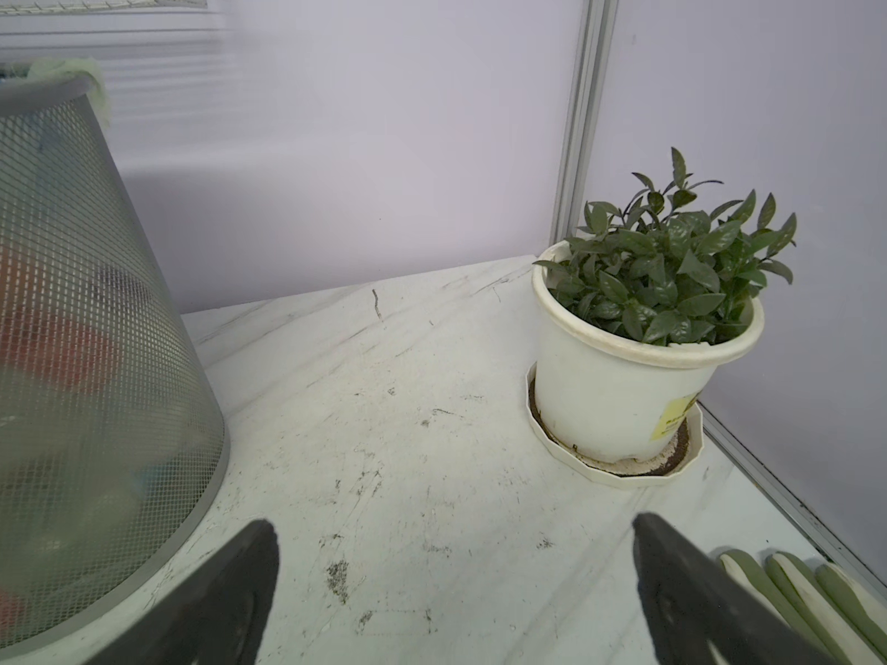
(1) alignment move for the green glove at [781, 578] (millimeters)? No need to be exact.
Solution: right 230, then down 176
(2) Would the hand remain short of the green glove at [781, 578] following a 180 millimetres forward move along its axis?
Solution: No
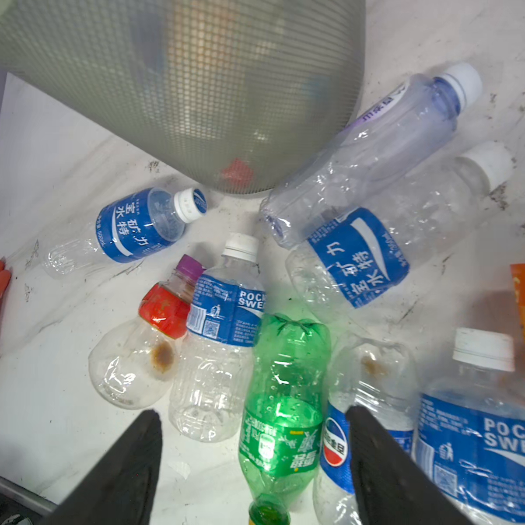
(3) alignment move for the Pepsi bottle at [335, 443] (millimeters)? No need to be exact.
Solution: right 58, then down 105
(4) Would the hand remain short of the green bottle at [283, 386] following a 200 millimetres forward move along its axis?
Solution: No
